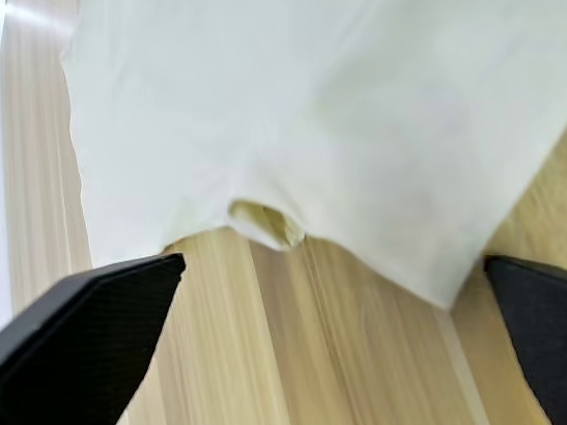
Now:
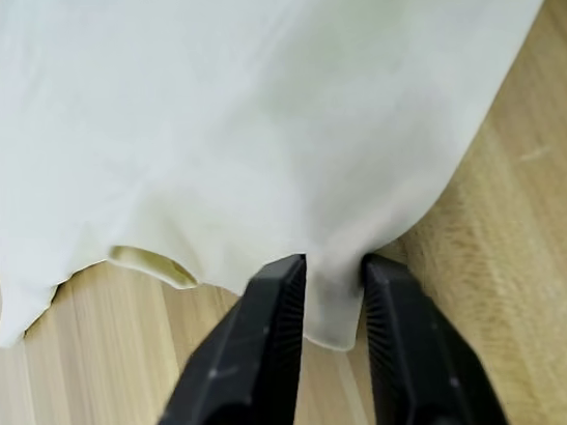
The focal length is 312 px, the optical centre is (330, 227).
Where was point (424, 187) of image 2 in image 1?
[537, 131]
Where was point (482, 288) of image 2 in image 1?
out of view
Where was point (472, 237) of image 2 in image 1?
out of view
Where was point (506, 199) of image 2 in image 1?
out of view
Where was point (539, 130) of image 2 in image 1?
out of view
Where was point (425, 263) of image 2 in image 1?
[536, 210]
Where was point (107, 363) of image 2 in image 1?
[198, 326]
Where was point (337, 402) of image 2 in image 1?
[435, 352]
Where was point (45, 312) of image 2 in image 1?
hidden
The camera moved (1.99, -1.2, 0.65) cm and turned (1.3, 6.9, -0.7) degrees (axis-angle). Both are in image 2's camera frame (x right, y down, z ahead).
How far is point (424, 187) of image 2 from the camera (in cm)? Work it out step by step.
Same point in image 1: (537, 131)
Lens distortion: small
Without the rotation = (537, 131) rotated by (-1.3, -6.9, 0.7) degrees = (487, 147)
Shift in x = 487 - 424 = 63 px
Pixels from centre = 487 - 330 = 157 px
Depth = (focal length * move right - pixels from centre * move ahead) / shift = (312 * 1.99 - 157 * 0.65) / 63 = (620.88 - 102.05) / 63 = 518.83 / 63 = 8.2 cm
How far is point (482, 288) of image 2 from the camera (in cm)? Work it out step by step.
Same point in image 1: out of view, so can't triangulate
Estimated depth ~ 8.0 cm
